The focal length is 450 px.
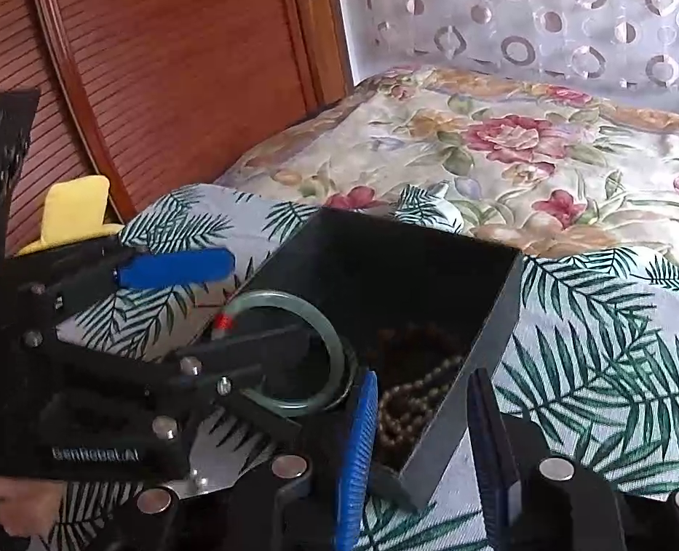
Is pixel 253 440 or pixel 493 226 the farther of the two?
pixel 493 226

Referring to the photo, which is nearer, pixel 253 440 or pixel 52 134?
pixel 253 440

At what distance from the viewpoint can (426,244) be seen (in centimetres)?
23.7

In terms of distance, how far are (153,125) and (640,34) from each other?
177.8 centimetres

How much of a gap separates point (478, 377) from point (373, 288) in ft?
0.549

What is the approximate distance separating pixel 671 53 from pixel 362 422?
1.995 metres

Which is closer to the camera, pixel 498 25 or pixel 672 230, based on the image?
pixel 672 230

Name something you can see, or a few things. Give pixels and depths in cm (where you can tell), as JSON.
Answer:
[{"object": "box", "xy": [468, 320]}, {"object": "wooden panel", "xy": [133, 0], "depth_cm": 77.9}, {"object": "bangle", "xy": [337, 356]}, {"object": "yellow cloth", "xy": [71, 211], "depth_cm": 59.9}]

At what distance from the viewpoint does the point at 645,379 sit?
19.3cm

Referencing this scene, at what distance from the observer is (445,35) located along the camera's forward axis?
1.850m

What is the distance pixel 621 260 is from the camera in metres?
0.556

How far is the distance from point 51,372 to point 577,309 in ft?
0.865

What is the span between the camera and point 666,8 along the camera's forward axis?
3.829 ft

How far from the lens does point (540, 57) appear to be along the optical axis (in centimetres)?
165.7

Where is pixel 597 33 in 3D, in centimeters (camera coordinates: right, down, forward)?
(101.9, -102.4, 143.0)

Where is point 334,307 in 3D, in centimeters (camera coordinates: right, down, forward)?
(-0.3, 2.0, 27.9)

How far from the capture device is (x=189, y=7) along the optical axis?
0.903 meters

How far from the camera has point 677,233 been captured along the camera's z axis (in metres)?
0.618
